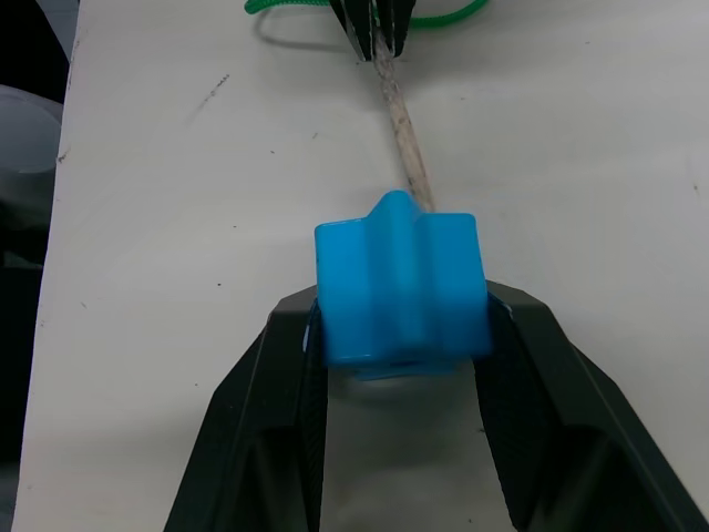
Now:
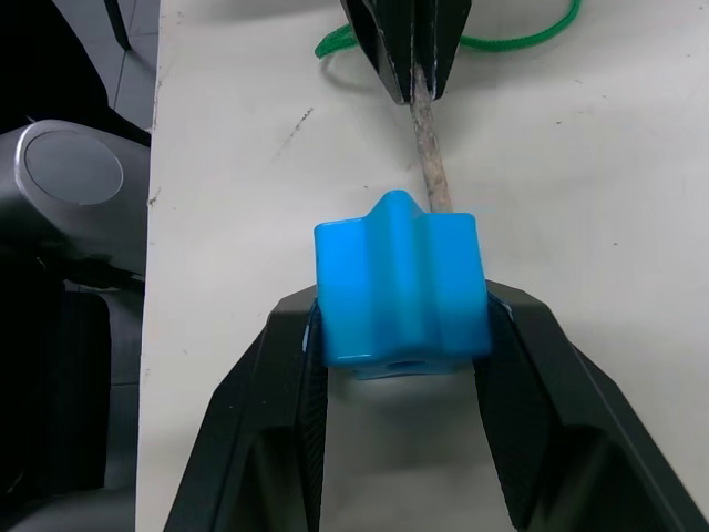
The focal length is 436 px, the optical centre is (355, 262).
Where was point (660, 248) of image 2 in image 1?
[544, 221]
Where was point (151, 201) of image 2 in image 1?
[60, 158]
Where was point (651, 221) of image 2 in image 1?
[539, 195]
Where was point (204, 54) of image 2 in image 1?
[127, 18]
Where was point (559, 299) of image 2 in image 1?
hidden
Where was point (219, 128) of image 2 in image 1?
[136, 91]
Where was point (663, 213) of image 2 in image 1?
[550, 188]
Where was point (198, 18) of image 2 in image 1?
out of view
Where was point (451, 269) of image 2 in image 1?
moved
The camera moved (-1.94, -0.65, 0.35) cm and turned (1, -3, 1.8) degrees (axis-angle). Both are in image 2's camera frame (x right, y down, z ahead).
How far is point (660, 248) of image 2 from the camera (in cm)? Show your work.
Match in image 1: (544, 221)
Lens distortion: small
Without the rotation = (544, 221) rotated by (-1, 3, -1.8) degrees = (570, 221)
Parallax in x = 570 - 660 = -90 px
Pixels from centre = 570 - 355 = 215 px
Depth = (focal length · move right - pixels from centre · move ahead) / parallax = (436 · (-1.94) - 215 · 0.35) / (-90) = (-845.84 - 75.25) / (-90) = -921.09 / (-90) = 10.2 cm
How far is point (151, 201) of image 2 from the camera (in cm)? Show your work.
Match in image 1: (60, 158)
Lens distortion: small
Without the rotation = (60, 158) rotated by (-1, 3, -1.8) degrees = (90, 178)
Parallax in x = 90 - 151 = -61 px
Pixels from centre = 90 - 355 = -265 px
Depth = (focal length · move right - pixels from centre · move ahead) / parallax = (436 · (-1.94) - (-265) · 0.35) / (-61) = (-845.84 - (-92.75)) / (-61) = -753.09 / (-61) = 12.3 cm
